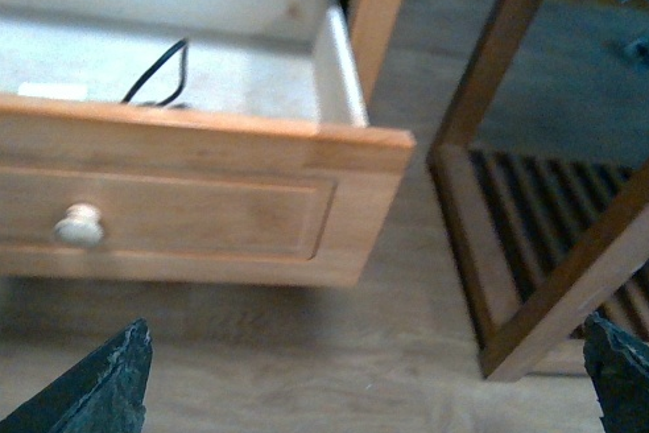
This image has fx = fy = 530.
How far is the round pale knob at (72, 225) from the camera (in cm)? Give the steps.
Physical size: about 2.3 cm
Edge pixels: (56, 225), (100, 225)
Apparent size = 100 - 56 = 44 px
Distance = focal length * physical size / apparent size = 530 * 2.3 / 44 = 27.7 cm
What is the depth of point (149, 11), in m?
0.487
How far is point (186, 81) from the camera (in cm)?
45.5
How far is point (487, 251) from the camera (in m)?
0.722
